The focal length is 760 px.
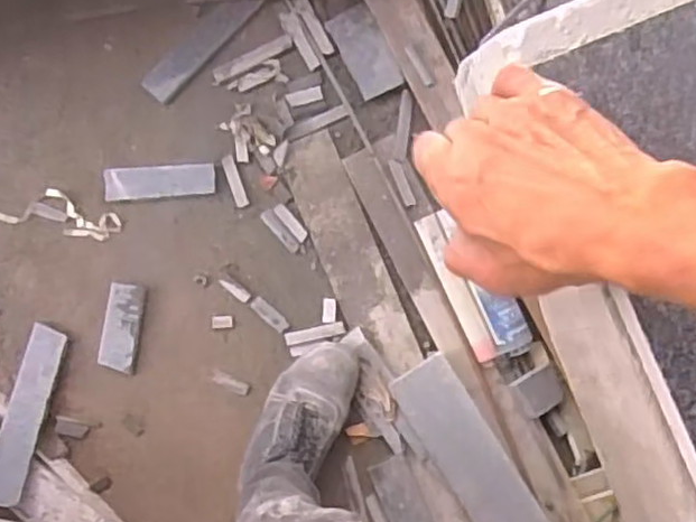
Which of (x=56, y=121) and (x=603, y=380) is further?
(x=56, y=121)

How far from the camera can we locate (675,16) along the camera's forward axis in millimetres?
438

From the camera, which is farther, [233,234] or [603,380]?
[233,234]

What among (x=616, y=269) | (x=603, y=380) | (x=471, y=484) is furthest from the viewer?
(x=471, y=484)

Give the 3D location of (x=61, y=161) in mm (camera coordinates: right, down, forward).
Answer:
(-459, -157, 1212)

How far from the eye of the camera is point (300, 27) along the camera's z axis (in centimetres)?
123.7

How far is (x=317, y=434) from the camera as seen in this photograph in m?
1.129

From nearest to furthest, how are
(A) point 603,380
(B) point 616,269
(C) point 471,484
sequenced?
(B) point 616,269
(A) point 603,380
(C) point 471,484

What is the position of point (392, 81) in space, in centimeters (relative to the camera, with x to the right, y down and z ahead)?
(7.0, -28.4, 122.4)

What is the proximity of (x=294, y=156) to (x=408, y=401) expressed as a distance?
1.415ft

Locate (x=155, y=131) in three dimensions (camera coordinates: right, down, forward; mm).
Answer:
(-309, -206, 1220)

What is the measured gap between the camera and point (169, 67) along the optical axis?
121.2cm

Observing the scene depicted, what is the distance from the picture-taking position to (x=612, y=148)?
0.376 meters

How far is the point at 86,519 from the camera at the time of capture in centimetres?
117.5

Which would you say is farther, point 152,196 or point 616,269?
point 152,196

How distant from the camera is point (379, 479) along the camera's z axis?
1.212 meters

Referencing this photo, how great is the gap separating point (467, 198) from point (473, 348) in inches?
33.41

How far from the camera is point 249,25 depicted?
122.9cm

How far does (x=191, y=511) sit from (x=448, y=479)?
419 mm

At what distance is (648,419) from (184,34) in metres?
0.973

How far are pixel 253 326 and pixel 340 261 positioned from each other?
175mm

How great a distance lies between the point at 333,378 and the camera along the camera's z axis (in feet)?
3.759

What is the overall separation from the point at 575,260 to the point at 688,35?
6.61 inches
